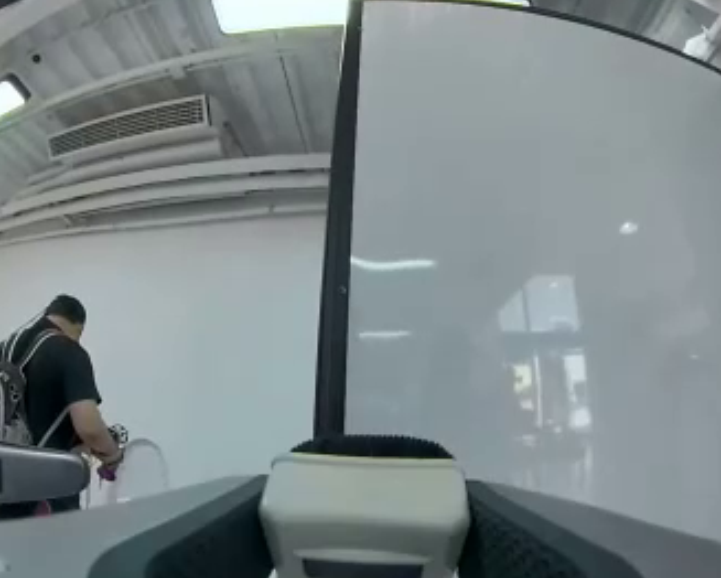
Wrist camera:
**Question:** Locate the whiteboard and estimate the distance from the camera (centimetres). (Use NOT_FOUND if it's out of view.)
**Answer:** x=605, y=312, 22.6 cm

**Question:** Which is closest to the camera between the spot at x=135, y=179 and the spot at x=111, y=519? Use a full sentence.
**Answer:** Comparing how far the spot at x=135, y=179 and the spot at x=111, y=519 are from the camera, the nearer is the spot at x=111, y=519.

